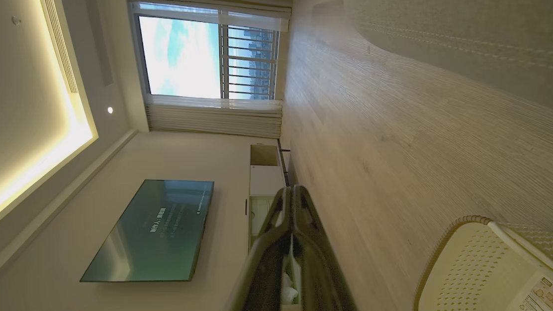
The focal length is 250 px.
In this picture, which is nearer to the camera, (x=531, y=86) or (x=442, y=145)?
(x=531, y=86)

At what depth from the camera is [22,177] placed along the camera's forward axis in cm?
222.1

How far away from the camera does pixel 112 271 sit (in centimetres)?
173.8

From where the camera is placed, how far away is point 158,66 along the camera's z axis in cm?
375.8

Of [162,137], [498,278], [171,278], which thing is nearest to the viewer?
[498,278]

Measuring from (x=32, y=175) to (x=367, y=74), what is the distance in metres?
3.04

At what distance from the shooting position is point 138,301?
1651mm

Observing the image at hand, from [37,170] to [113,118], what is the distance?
4.125 feet

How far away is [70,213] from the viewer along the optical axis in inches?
91.55

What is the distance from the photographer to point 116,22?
125.47 inches

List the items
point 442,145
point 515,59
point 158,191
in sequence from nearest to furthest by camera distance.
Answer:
point 515,59 → point 442,145 → point 158,191

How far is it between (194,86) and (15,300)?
3116 mm

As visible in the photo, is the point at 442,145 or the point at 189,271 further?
the point at 189,271

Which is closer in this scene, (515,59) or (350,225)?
(515,59)

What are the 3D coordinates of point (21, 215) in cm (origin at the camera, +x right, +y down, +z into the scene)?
(-219.4, 51.7, 216.0)

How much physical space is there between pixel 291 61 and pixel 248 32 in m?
0.98

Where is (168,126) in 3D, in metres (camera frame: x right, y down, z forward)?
(-1.703, -0.454, 4.023)

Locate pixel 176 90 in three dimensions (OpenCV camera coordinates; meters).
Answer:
(-1.560, -1.014, 3.944)

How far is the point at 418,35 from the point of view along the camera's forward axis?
0.26 meters

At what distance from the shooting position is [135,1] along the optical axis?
10.411 feet

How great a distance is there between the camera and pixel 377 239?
37.35 inches

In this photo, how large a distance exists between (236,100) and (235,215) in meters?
2.20

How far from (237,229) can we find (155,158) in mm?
1704
